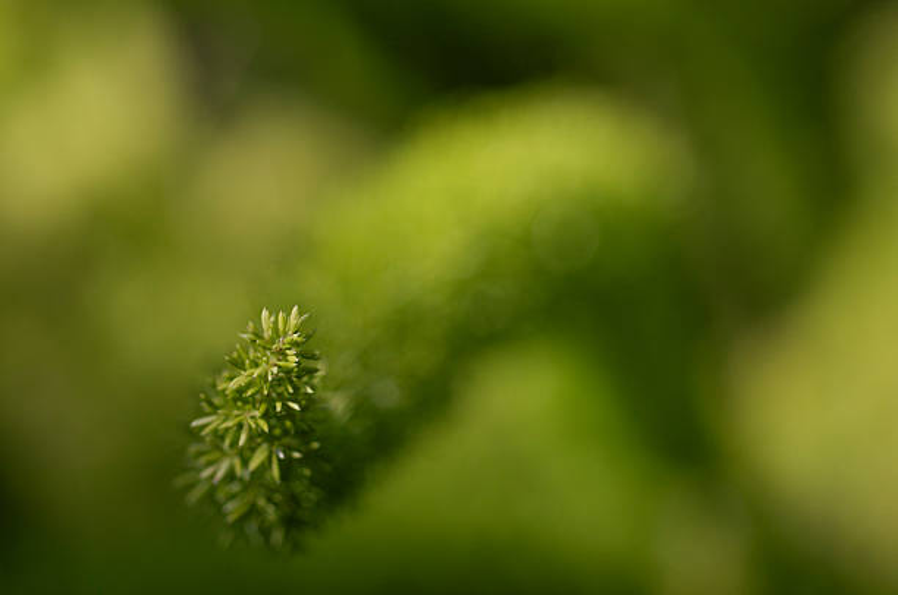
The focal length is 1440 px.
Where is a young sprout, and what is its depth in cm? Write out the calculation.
Pixel: (261, 435)
Edge pixels: (253, 541), (273, 315)
Apparent size = √((273 - 253)² + (541 - 315)²) = 227 px
Physical size ≈ 4.0 cm
Depth = focal length × physical size / apparent size = 1440 × 4.0 / 227 = 25.4 cm
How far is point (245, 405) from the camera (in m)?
0.25
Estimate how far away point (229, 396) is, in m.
0.25
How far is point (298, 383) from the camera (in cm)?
24.5
